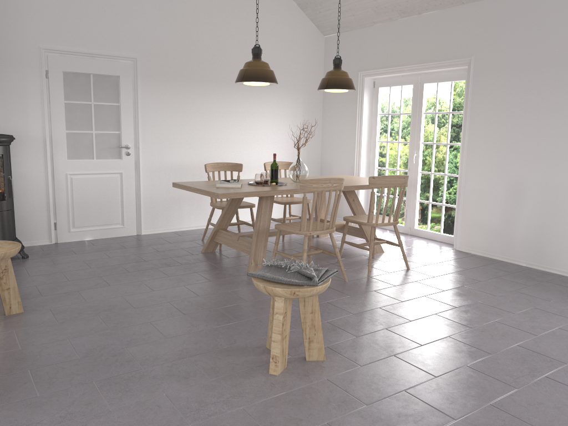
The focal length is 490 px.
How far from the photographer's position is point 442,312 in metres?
3.54

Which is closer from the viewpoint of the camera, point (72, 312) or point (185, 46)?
point (72, 312)

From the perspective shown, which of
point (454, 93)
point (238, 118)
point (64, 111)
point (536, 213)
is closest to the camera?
point (536, 213)

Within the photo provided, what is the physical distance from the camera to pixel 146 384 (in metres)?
2.46

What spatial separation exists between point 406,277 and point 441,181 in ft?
6.35

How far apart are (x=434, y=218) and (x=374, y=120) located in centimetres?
161

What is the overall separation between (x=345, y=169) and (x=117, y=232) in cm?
317

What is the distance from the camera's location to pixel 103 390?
2.39m

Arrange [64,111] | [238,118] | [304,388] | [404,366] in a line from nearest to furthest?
[304,388] → [404,366] → [64,111] → [238,118]

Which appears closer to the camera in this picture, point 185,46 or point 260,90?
point 185,46

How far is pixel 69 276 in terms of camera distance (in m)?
4.22

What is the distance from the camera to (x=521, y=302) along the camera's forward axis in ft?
12.4

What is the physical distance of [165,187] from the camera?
605 cm

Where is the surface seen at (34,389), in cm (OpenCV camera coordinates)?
(-121, 86, 239)

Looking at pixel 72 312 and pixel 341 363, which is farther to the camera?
pixel 72 312

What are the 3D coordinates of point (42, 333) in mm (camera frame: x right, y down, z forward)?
(-1488, 745, 3037)

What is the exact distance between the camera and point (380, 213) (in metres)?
6.75

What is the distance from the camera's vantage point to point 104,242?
553cm

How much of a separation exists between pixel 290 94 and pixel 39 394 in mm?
5369

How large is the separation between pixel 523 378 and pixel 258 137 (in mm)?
4806

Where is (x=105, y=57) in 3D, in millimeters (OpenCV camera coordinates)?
(-1982, -1717, 5449)

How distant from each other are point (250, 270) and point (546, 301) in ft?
7.90

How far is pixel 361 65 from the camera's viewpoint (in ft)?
21.4
